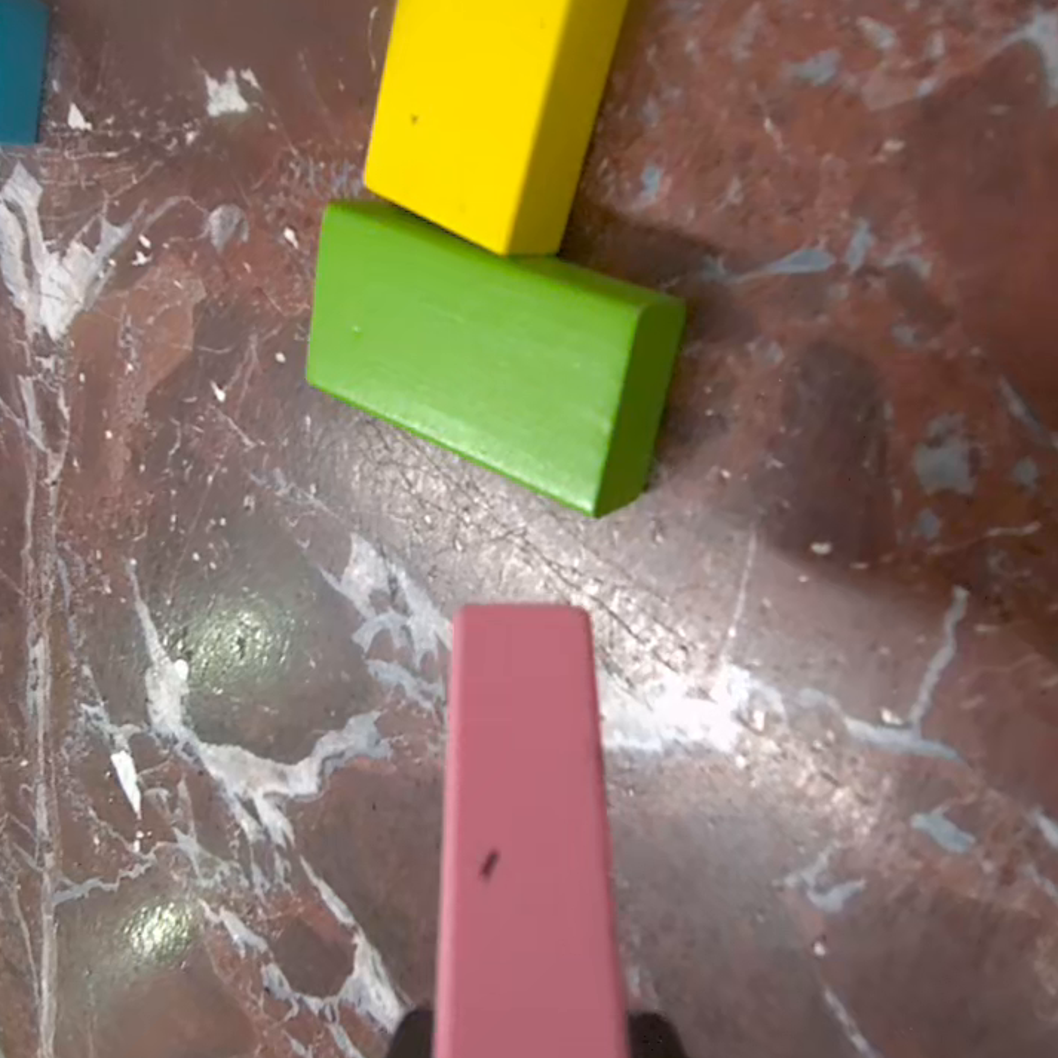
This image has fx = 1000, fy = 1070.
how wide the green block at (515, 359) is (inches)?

Roughly 1.2 inches.

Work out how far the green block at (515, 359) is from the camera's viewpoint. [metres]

Roughly 0.145 metres.

